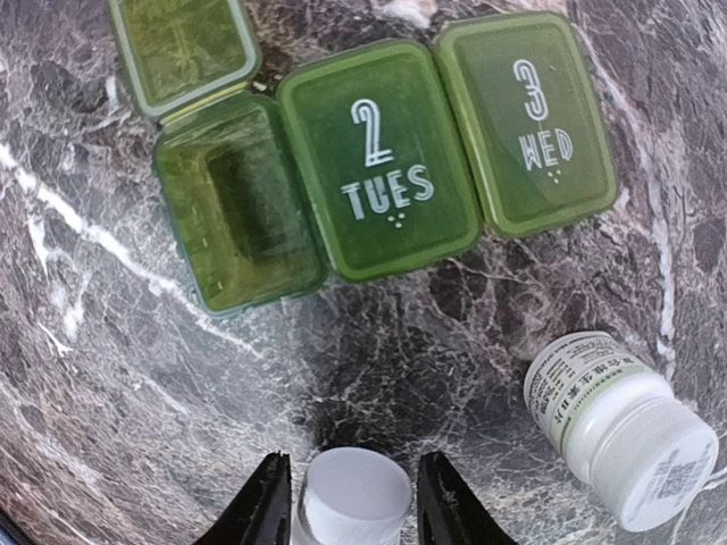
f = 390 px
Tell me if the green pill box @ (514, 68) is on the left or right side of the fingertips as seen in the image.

Right.

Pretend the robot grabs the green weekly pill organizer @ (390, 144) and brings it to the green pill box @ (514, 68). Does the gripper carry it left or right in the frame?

Right.

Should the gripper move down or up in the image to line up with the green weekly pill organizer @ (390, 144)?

Up.

